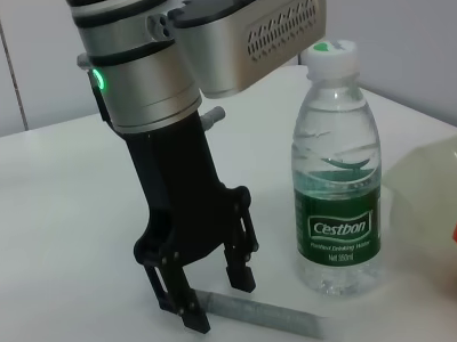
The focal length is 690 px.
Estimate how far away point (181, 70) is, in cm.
38.6
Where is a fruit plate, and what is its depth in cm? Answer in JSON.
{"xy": [437, 181], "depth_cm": 56.0}
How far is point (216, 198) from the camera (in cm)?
43.5
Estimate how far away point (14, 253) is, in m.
0.619
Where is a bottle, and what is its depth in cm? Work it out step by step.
Position in the image: (335, 148)
Endpoints: (337, 41), (337, 294)
Size in the image = 294 − 41 = 253 px
Actual size ≈ 17.9 cm
Distance from the camera = focal length × actual size ÷ size in the image = 690 × 17.9 ÷ 253 = 48.8 cm
